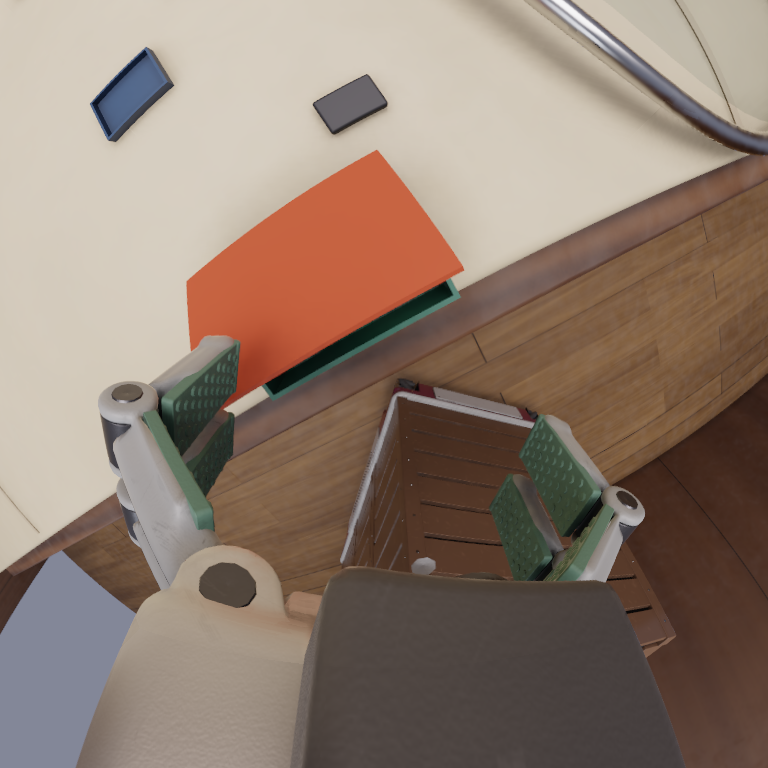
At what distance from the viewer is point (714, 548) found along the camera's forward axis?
0.803 metres

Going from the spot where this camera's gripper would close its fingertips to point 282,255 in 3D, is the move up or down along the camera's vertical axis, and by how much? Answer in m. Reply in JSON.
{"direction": "up", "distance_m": 0.080}

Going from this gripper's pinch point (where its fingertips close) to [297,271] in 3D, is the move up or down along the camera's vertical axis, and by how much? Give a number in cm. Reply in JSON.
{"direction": "up", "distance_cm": 6.9}

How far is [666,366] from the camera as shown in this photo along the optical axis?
1.085 m

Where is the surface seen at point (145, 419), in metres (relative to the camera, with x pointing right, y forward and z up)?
(-0.053, 0.068, -0.008)

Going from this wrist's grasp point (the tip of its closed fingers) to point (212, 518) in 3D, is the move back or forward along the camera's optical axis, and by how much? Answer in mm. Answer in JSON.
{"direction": "back", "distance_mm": 80}

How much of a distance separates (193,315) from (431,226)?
0.424 feet

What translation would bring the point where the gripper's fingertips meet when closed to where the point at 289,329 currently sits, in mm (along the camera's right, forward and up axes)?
(-37, 9, 42)

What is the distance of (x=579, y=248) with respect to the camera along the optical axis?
0.858 ft

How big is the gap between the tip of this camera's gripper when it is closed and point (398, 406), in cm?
76.4

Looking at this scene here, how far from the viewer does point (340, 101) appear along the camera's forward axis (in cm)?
17.0

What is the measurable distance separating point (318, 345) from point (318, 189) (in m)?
0.088

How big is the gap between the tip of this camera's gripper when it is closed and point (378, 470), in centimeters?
86.3

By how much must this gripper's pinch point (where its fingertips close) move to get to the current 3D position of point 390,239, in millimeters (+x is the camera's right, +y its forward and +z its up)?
(4, 3, 78)

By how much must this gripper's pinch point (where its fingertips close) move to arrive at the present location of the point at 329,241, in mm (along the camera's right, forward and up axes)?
(-23, 14, 82)

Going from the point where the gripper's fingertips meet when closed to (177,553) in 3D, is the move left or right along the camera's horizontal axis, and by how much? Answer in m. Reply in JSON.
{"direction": "left", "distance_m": 0.033}

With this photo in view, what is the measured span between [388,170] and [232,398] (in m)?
0.126

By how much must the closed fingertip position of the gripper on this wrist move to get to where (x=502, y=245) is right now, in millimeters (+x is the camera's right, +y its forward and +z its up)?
(79, 83, 111)

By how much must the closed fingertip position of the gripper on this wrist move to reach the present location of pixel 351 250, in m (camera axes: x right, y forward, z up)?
(-0.012, 0.008, 0.075)

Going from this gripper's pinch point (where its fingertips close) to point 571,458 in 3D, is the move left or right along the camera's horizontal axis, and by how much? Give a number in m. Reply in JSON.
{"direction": "right", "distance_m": 0.062}
